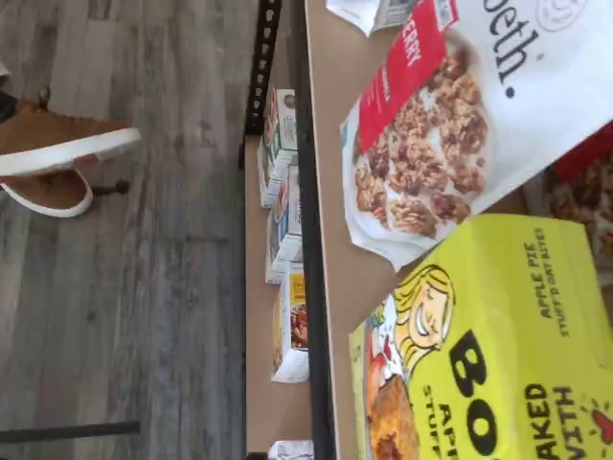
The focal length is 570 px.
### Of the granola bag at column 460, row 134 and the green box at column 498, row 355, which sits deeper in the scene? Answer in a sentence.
Measured from the camera, the farther of the granola bag at column 460, row 134 and the green box at column 498, row 355 is the granola bag.

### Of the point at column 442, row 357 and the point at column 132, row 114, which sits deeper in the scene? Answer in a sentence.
Measured from the camera, the farther of the point at column 442, row 357 and the point at column 132, row 114 is the point at column 132, row 114.

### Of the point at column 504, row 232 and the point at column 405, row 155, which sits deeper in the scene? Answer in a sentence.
Measured from the camera, the farther of the point at column 504, row 232 and the point at column 405, row 155 is the point at column 405, row 155.

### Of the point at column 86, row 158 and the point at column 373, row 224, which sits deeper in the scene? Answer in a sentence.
Measured from the camera, the farther of the point at column 86, row 158 and the point at column 373, row 224 is the point at column 86, row 158.

